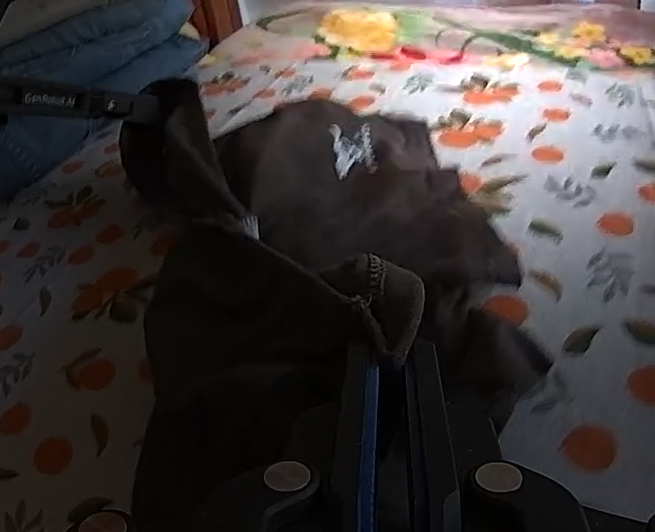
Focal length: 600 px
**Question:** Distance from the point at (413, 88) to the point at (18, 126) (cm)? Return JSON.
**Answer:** {"estimate_cm": 32.7}

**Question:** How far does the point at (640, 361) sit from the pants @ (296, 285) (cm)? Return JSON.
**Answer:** {"estimate_cm": 15.5}

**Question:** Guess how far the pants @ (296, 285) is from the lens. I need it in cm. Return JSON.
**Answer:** {"estimate_cm": 16.7}

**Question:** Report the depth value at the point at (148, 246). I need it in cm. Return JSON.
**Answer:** {"estimate_cm": 35.8}

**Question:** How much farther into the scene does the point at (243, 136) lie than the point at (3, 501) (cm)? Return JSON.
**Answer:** {"estimate_cm": 12.7}

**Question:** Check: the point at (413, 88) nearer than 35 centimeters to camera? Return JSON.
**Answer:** {"estimate": false}

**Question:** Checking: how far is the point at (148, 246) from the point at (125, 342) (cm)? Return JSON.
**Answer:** {"estimate_cm": 8.3}

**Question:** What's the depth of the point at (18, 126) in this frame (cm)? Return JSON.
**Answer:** {"estimate_cm": 43.7}

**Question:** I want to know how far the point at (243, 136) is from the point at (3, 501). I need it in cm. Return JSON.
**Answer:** {"estimate_cm": 23.8}

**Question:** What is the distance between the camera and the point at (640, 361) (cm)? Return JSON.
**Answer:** {"estimate_cm": 22.6}

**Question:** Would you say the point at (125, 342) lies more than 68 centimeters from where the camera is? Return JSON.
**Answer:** {"estimate": false}

